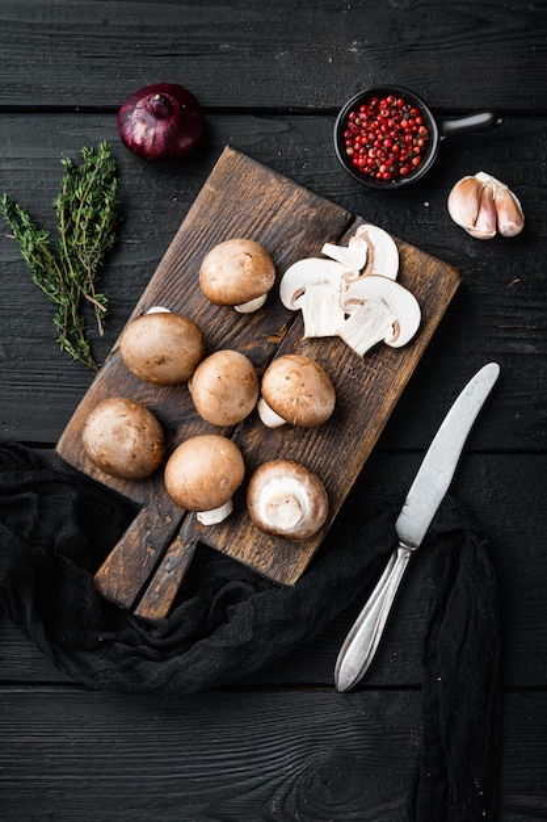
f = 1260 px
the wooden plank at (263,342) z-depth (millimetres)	810
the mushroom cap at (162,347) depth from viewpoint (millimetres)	768
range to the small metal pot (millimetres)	804
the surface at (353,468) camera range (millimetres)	805
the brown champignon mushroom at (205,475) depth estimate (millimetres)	762
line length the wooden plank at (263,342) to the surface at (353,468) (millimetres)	100
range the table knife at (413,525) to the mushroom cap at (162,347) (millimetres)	198
